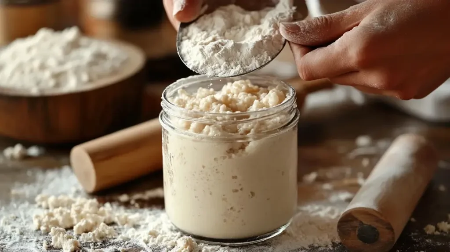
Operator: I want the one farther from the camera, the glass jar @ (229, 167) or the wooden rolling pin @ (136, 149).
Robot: The more distant is the wooden rolling pin.
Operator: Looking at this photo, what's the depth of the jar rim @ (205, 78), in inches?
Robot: Roughly 22.1 inches from the viewpoint.
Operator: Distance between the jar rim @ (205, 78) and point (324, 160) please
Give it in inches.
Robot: Around 5.6 inches.
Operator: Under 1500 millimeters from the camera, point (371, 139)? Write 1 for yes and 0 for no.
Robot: 1
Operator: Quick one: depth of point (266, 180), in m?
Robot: It's 0.513 meters away.
